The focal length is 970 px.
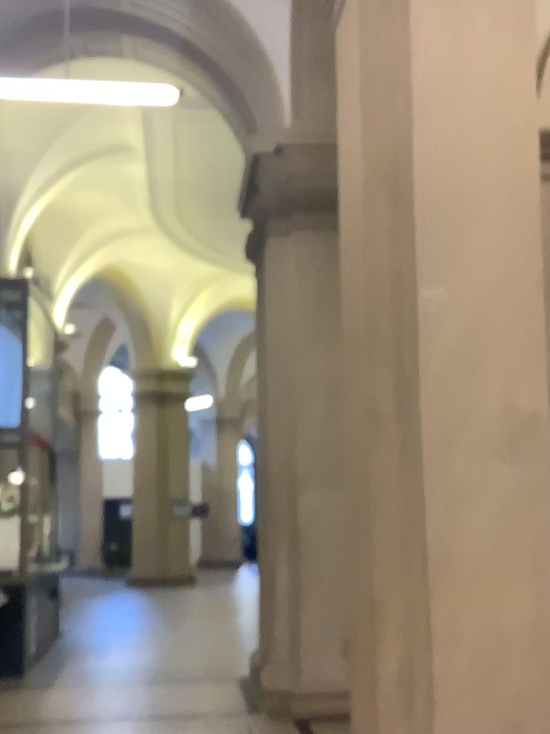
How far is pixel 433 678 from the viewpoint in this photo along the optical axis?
148 inches

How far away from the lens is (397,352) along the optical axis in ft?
13.3

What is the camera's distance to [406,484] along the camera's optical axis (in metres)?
3.92

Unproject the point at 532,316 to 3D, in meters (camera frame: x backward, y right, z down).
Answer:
(-4.04, 1.07, -0.21)

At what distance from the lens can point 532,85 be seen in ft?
13.8

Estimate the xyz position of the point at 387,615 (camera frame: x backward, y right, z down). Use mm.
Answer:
(-4004, 470, 1033)

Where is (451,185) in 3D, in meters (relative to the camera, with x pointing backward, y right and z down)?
(-4.02, 0.73, -0.75)

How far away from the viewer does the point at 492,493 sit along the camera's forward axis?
3.88 meters

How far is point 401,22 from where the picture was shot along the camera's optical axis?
4116 mm

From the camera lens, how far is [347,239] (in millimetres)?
4504

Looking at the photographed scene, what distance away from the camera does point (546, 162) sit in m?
4.15

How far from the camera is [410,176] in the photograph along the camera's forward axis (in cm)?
401
